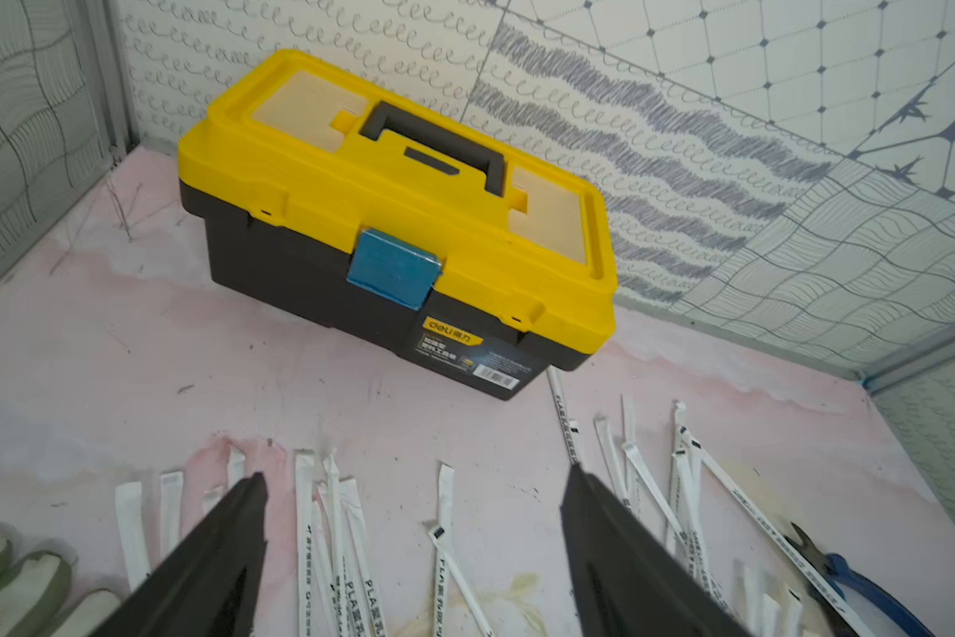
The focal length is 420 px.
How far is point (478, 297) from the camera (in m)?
0.336
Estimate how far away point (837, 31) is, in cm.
37.9
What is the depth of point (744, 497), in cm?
44.0
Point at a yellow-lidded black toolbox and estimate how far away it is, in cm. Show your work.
Position in the image: (397, 212)
Endpoints: (183, 135), (614, 317)
Span in the image = √((614 − 183)² + (317 − 135)²) = 468 px
Physical span ≈ 36.3 cm
Distance from the camera = focal length × physical span ÷ span in the image = 420 × 36.3 ÷ 468 = 32.6 cm
